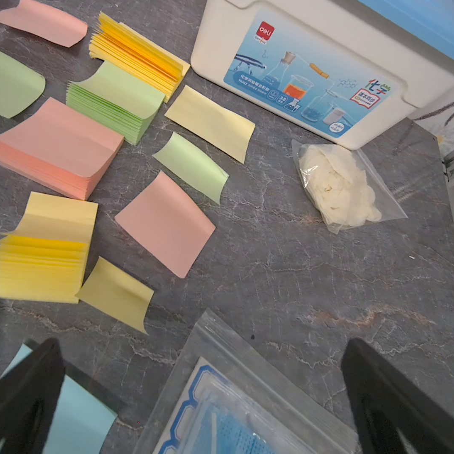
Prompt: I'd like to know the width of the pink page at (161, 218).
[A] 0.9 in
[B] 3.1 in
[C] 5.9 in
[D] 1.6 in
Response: B

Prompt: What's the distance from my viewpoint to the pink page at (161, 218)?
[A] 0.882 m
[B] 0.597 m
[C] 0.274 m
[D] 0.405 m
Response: C

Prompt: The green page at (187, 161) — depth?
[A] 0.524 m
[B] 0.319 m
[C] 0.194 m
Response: B

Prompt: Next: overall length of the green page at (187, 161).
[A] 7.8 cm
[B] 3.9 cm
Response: A

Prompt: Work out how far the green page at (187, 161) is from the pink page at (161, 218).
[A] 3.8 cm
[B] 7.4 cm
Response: B

